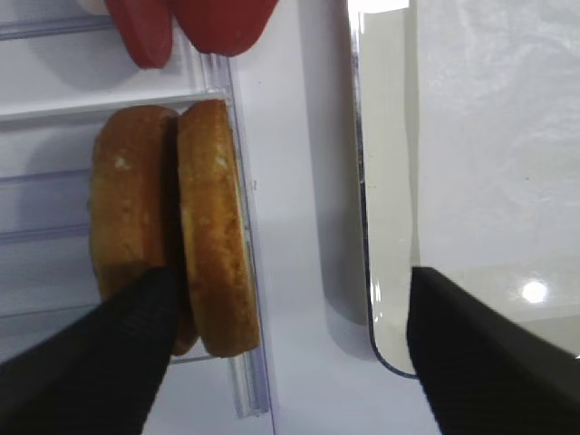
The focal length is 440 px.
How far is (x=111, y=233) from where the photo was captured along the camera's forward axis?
0.440 ft

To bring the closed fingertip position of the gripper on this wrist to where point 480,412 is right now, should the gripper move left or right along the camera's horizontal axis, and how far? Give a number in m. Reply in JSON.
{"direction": "right", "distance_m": 0.033}

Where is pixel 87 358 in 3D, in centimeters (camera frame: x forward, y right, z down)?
(7.4, -3.3, 2.7)

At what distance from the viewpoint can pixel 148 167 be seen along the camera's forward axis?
0.143 meters

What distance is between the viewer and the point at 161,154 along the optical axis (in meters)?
0.153

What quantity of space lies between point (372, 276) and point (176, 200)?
12.0 cm

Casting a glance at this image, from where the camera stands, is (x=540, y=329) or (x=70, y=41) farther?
(x=540, y=329)

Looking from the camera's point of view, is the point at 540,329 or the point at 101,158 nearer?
the point at 101,158

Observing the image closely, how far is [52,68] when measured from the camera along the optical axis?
21.3 cm

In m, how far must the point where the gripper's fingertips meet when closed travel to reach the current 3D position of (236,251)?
0.025

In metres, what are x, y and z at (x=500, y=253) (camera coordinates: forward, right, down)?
(0.248, 0.116, 0.031)

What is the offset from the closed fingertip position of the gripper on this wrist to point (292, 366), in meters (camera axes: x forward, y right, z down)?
(0.142, 0.000, 0.072)

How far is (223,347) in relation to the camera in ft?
0.478

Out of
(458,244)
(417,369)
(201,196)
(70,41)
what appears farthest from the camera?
(458,244)

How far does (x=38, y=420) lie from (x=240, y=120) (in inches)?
7.07

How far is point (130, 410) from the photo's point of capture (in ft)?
0.302

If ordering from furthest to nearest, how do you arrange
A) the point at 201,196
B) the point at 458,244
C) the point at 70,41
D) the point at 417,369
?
the point at 458,244
the point at 70,41
the point at 201,196
the point at 417,369

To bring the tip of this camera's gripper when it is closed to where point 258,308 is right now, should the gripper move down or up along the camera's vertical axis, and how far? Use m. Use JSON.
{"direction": "down", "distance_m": 0.035}

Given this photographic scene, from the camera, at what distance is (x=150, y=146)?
0.486 ft

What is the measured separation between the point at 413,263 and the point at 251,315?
0.132 m

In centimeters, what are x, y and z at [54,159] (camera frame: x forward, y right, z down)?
(22.5, -11.9, -1.9)

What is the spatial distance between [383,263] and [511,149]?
8.9cm

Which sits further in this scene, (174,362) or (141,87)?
(174,362)

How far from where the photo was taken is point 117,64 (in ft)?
0.704

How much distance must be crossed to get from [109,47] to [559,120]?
0.227m

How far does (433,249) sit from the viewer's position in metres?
0.245

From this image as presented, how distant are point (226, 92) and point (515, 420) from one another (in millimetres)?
186
